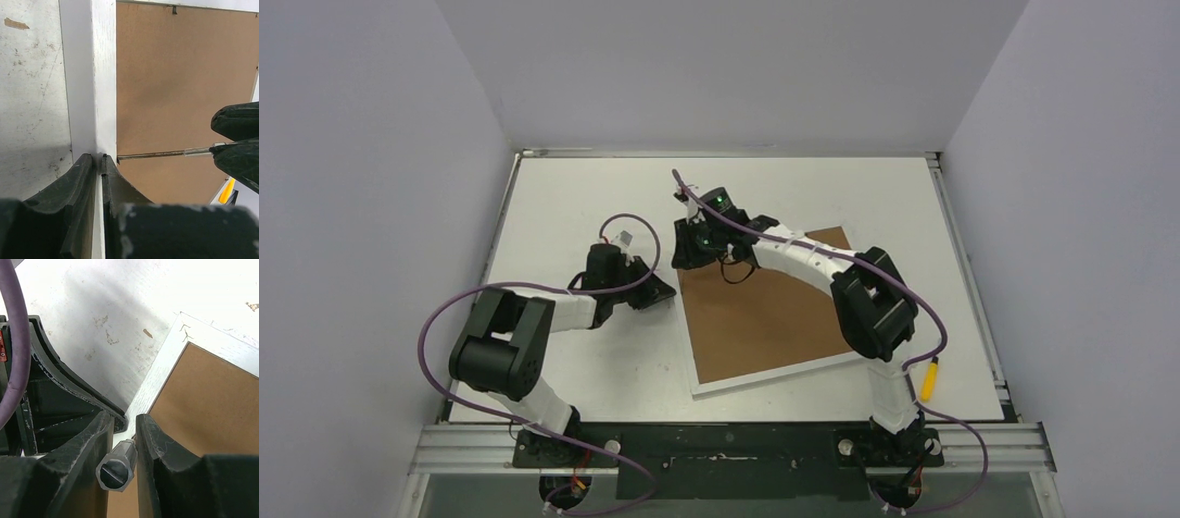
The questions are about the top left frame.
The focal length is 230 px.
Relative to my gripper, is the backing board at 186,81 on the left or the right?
right

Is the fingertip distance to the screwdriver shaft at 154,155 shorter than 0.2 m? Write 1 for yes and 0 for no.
1

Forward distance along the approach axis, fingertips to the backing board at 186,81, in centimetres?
approximately 10 cm

